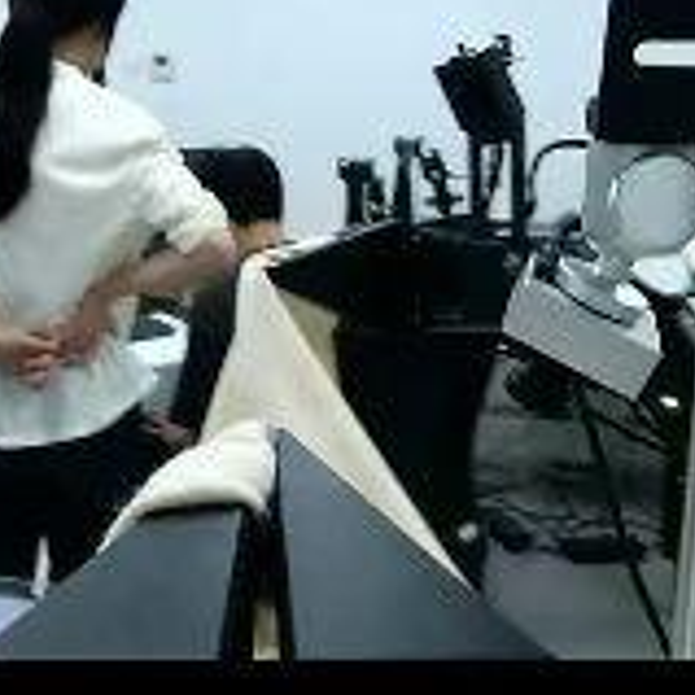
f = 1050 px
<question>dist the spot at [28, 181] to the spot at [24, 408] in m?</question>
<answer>About 0.38 m apart.</answer>
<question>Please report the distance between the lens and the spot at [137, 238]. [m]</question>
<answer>1.56 m.</answer>
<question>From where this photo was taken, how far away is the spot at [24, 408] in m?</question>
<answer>Roughly 1.63 m.</answer>
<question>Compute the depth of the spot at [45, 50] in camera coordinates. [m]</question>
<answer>Close to 1.46 m.</answer>
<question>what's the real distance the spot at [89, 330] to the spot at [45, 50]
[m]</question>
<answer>roughly 0.42 m</answer>
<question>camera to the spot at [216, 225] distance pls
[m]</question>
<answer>1.54 m.</answer>
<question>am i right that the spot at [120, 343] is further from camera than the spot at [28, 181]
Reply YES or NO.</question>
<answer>YES</answer>
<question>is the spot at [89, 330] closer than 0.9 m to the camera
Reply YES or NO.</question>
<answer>NO</answer>
